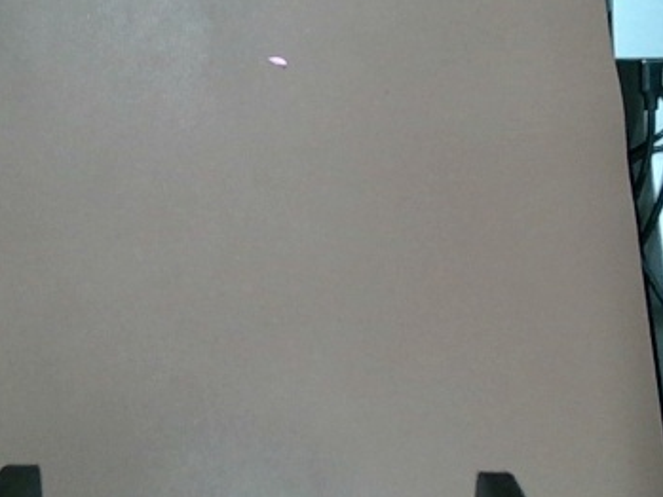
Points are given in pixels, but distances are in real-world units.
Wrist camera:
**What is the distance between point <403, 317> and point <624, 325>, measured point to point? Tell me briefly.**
Straight-line distance, point <403, 317> to point <624, 325>: 128 mm.

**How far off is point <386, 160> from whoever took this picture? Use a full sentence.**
The camera is separated from point <386, 160> by 378 mm.

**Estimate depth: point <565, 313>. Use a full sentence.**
The distance from the camera to point <565, 313> is 406 mm.

